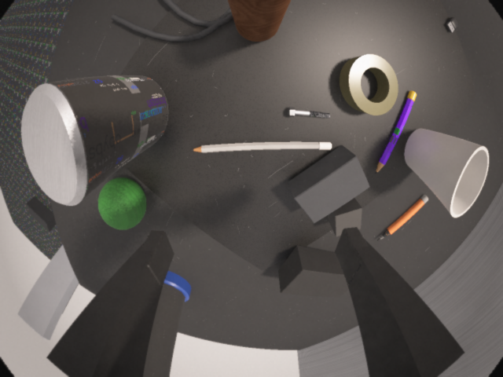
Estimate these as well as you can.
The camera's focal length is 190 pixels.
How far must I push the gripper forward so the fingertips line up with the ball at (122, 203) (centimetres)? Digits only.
5.5
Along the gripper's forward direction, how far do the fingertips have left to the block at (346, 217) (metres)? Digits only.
0.068
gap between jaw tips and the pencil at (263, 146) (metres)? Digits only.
0.096
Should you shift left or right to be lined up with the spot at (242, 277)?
left
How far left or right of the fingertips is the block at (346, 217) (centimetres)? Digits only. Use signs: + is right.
9.4
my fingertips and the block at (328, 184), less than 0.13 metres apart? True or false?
True
